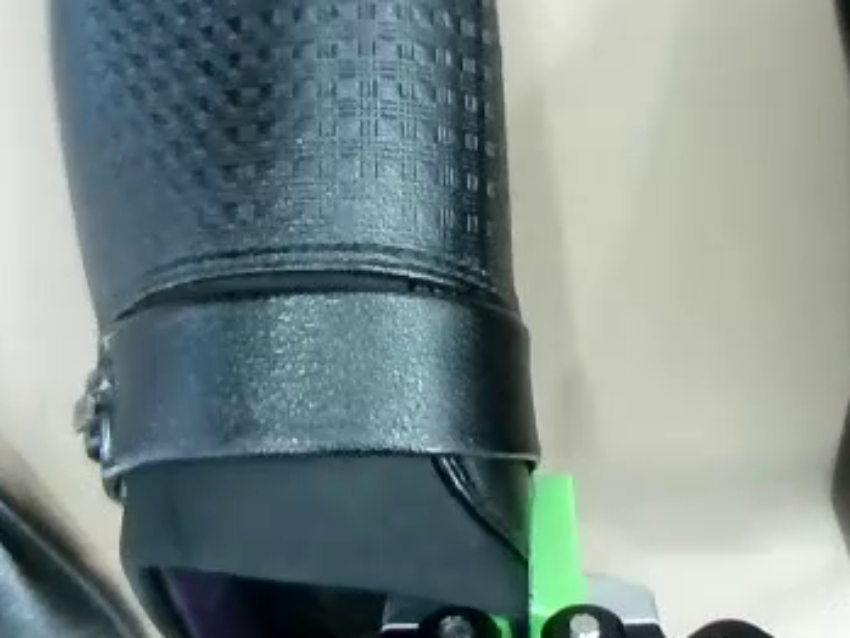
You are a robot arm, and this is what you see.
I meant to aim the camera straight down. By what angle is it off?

30 deg.

